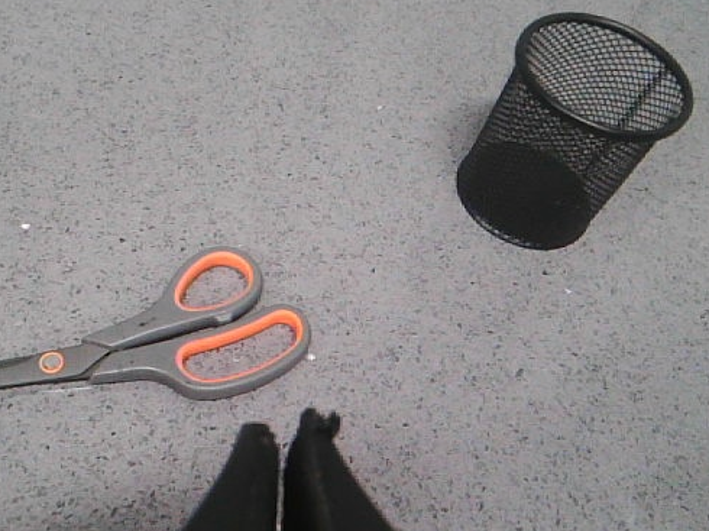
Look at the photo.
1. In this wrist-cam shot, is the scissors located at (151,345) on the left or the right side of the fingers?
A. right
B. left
B
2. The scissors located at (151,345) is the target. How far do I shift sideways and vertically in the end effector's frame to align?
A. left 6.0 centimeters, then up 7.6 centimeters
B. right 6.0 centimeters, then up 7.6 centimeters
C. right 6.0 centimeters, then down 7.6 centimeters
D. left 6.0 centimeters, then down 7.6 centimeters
D
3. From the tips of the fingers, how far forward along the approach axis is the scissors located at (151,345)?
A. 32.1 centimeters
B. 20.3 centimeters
B
